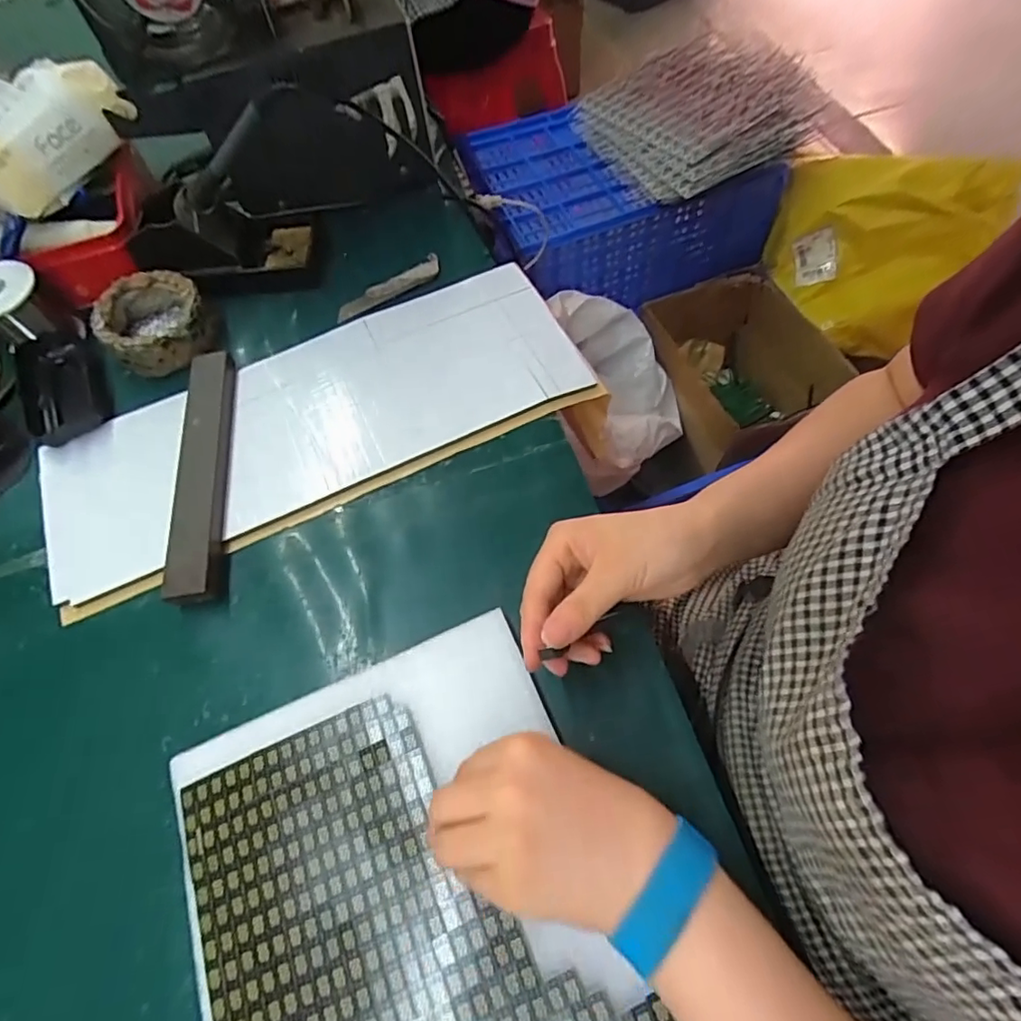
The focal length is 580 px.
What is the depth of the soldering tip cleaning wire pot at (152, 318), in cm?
48.7
